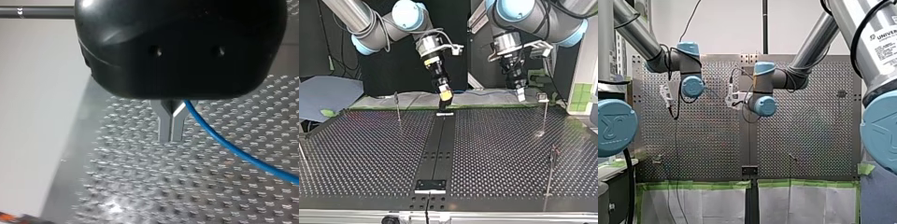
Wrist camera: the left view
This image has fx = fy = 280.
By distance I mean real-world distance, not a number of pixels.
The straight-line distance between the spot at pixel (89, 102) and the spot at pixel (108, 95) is 3.6 cm.
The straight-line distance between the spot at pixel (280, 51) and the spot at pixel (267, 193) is 23.9 cm.
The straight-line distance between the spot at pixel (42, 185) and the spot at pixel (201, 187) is 23.9 cm.
